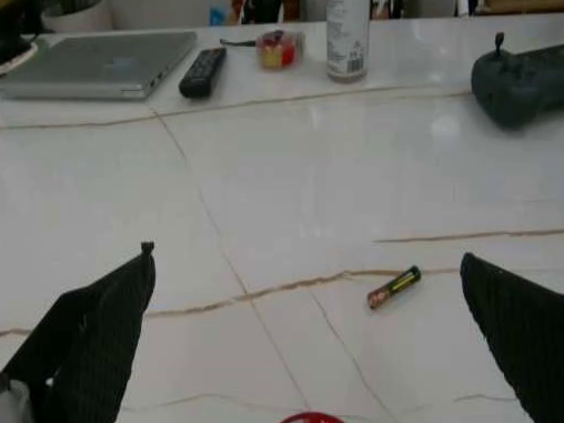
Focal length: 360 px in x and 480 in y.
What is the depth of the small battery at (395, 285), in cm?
26.0
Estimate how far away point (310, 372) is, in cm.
23.3
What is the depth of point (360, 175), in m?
0.350
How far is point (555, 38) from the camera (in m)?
0.471
